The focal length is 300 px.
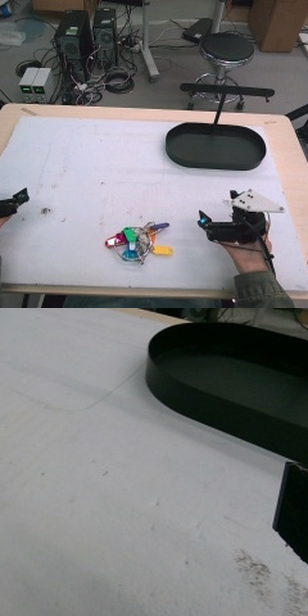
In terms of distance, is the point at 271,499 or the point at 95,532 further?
the point at 271,499

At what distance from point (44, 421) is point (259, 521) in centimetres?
18.0

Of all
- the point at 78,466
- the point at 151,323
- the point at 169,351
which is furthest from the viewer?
the point at 151,323

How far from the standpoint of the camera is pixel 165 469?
0.735 ft

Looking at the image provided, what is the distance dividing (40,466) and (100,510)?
58mm

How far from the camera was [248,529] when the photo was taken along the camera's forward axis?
7.79 inches

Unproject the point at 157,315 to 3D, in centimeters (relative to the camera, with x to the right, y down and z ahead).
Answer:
(0.4, -22.0, 45.1)

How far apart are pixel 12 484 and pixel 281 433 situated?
20.0 cm

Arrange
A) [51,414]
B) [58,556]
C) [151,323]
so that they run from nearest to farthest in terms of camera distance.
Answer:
[58,556], [51,414], [151,323]

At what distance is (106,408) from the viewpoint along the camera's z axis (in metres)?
0.267

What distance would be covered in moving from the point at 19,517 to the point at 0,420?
0.105 m

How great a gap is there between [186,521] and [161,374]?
0.138 metres

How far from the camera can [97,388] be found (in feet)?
0.934

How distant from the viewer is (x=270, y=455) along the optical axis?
25.1 centimetres

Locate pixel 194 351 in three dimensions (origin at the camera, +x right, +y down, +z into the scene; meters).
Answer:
(0.045, -0.130, 0.359)

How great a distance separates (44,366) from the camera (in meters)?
0.304

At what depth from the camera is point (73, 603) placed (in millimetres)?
147

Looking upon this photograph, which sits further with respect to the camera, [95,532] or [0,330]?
[0,330]

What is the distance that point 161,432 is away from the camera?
25.3 cm

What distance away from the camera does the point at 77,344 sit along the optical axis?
347 millimetres

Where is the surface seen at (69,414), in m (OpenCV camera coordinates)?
(-0.075, -0.042, 0.253)

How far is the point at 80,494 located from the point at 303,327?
248.4cm

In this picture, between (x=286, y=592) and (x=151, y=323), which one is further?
(x=151, y=323)
